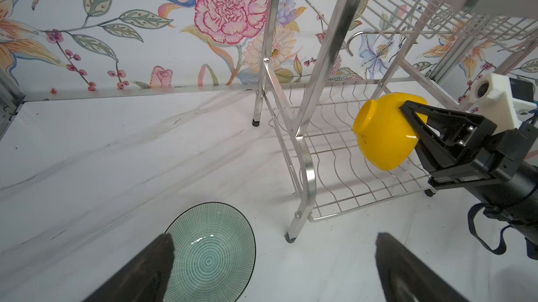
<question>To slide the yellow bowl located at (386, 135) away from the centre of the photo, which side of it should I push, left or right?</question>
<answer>left</answer>
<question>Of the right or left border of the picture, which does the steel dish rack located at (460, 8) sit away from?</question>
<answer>left</answer>
